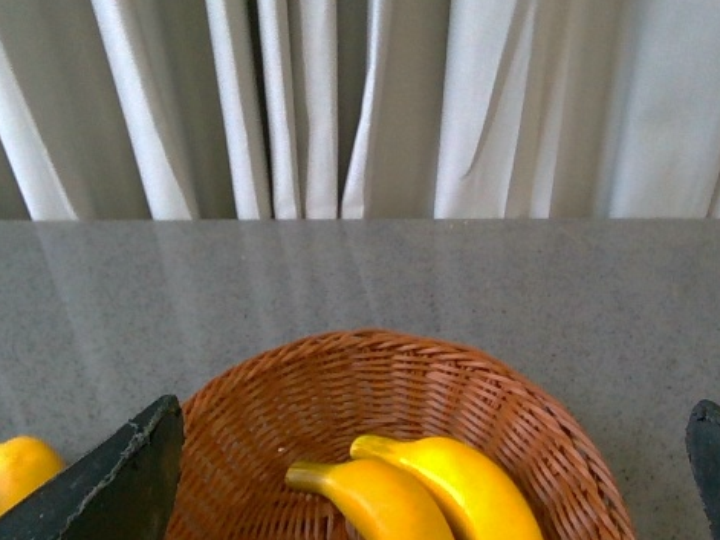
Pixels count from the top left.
more distant: point <356, 493> or point <520, 263> - Point <520, 263>
depth margin point <164, 52> over point <468, 374> - 9.6 inches
point <350, 381> z distance from camera - 15.2 inches
point <520, 263> to point <164, 52> straight line - 15.9 inches
point <106, 187> depth from viewpoint - 28.1 inches
camera range to point <165, 106> - 24.7 inches
